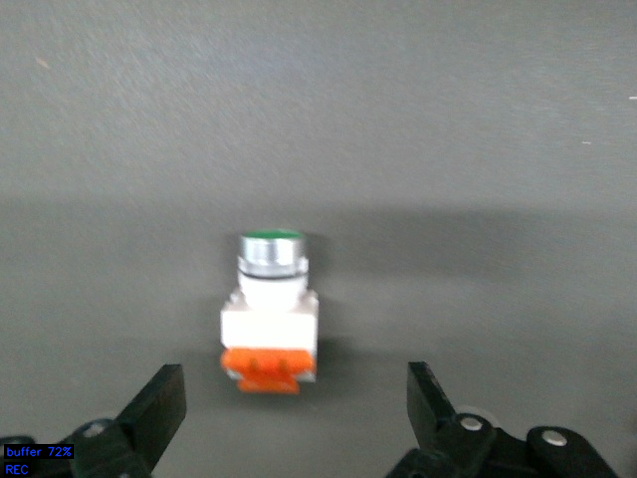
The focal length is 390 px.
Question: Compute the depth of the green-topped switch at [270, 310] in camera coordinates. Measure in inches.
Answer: about 6.0 in

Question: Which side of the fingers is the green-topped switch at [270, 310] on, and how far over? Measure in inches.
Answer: left 0.4 in

